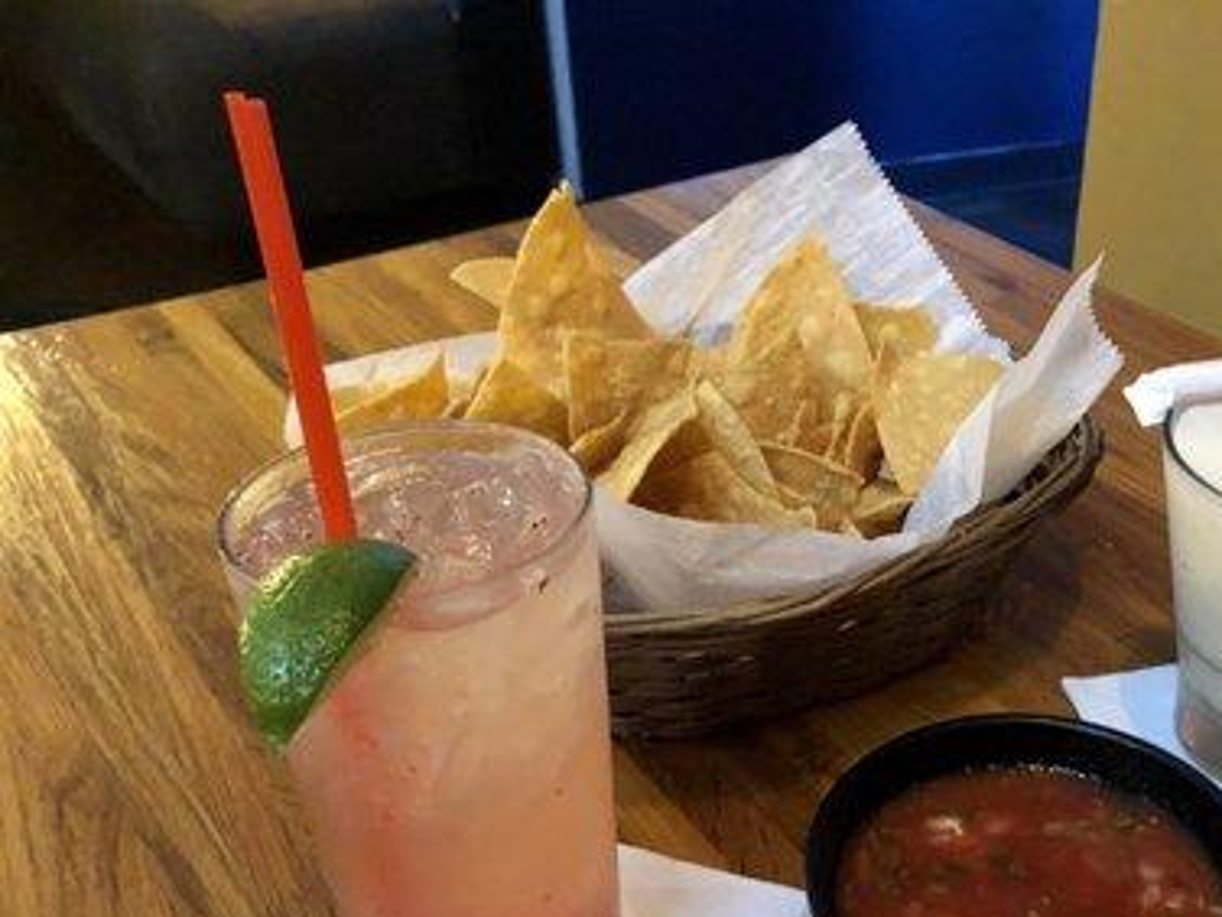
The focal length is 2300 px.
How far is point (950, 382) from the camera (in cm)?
66.4
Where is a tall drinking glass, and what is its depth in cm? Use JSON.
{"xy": [459, 743], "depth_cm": 48.9}
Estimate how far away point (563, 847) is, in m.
0.52
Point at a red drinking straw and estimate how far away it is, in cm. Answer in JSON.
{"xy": [290, 307], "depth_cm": 46.1}
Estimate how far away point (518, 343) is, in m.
0.69
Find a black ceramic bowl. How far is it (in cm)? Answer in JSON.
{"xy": [1080, 759], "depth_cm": 58.1}
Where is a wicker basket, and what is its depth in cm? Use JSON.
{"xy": [830, 619], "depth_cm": 59.7}
